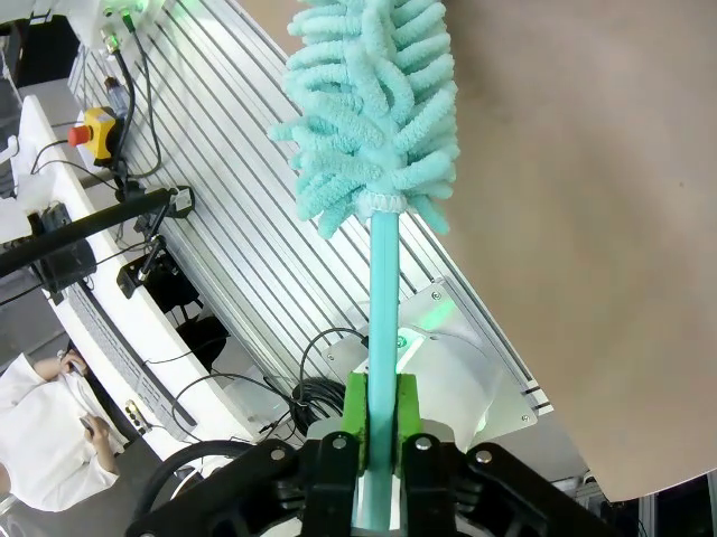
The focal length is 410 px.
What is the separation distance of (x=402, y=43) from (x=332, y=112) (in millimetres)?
36

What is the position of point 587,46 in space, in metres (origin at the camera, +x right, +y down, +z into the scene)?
(0.143, -0.142, 0.190)

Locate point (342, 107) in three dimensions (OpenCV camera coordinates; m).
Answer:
(-0.003, -0.052, 0.117)

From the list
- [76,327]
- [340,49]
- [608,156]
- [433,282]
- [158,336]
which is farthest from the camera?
[76,327]

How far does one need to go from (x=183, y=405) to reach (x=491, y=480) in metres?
0.761

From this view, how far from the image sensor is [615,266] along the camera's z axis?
0.796ft

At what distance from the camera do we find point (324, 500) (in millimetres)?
83

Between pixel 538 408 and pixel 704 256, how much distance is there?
1.227ft

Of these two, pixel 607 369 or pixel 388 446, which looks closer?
pixel 388 446

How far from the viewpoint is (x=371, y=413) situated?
0.416ft

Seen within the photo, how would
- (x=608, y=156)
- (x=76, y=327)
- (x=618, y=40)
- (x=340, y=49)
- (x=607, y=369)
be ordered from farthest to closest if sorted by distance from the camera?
1. (x=76, y=327)
2. (x=607, y=369)
3. (x=608, y=156)
4. (x=618, y=40)
5. (x=340, y=49)

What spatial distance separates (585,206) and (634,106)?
0.249ft

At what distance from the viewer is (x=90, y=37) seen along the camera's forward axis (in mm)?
493

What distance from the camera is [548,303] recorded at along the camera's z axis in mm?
285

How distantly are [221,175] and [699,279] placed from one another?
1.957 ft

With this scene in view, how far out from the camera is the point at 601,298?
0.259 metres

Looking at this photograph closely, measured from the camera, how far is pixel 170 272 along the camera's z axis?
0.736m

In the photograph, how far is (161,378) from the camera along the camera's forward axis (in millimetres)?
728

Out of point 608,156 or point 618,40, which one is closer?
point 618,40

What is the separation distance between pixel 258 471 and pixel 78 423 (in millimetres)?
1402

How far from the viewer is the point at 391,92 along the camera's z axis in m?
0.115

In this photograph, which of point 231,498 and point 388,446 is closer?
point 231,498

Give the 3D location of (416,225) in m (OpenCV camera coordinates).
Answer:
(0.076, -0.064, 0.468)
